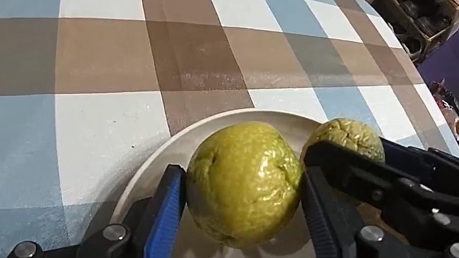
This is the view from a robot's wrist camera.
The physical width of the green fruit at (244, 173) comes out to 42 mm.
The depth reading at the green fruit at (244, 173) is 103 mm.
